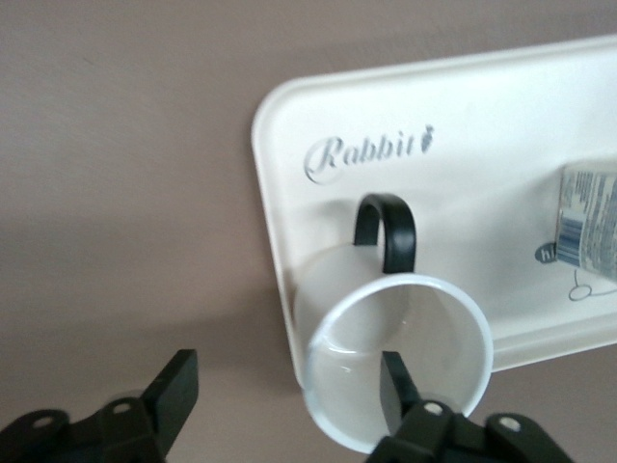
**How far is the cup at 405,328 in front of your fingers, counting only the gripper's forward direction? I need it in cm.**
9.8 centimetres.

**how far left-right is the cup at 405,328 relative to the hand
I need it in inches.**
Looks like 3.0 inches right.

